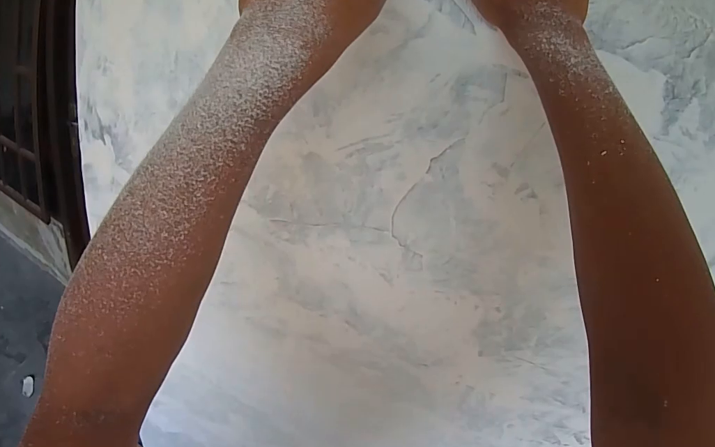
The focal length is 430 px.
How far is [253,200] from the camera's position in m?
0.47

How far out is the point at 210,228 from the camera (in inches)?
7.92

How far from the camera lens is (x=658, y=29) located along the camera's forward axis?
0.25 m

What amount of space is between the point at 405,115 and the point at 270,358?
0.42 m

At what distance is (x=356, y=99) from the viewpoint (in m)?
0.37

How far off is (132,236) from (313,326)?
0.38 m

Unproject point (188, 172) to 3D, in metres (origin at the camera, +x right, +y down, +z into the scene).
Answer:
(-0.077, -0.025, 0.186)

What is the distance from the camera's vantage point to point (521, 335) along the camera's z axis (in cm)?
42.9

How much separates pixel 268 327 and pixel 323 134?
30.1cm

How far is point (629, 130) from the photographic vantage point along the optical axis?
0.20 m

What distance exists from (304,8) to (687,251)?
210mm

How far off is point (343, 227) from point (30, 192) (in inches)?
69.90

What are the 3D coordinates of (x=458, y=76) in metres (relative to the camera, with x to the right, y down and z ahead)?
(0.083, -0.123, 0.334)

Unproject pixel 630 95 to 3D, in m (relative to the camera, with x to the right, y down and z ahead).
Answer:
(0.218, -0.109, 0.282)

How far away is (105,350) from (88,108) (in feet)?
1.53

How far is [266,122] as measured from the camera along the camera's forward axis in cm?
19.2

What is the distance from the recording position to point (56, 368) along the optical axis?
17.9 centimetres

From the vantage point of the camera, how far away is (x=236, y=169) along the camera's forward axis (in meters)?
0.20
